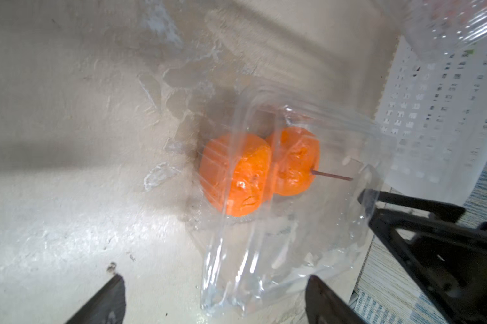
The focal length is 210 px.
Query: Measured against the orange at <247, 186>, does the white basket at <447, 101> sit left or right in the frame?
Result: right
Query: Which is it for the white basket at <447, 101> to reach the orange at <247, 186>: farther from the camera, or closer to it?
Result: closer
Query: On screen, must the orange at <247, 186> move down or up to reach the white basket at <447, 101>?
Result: up
